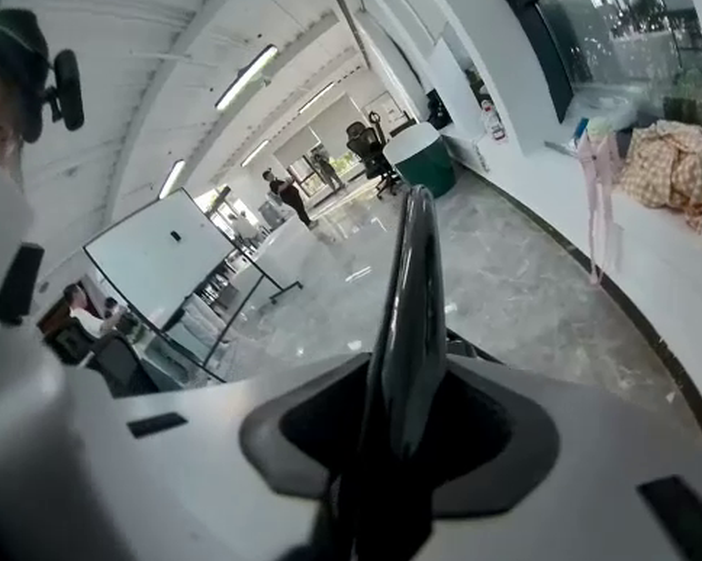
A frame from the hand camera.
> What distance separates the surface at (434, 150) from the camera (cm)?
169.4 centimetres.
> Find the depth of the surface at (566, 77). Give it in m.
0.383 metres.
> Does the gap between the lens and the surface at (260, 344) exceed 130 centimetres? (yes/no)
Yes.
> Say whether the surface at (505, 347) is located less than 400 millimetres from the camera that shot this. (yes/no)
No.
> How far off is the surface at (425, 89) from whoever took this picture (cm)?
223.5 centimetres.
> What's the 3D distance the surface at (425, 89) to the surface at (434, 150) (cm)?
156.3 centimetres.
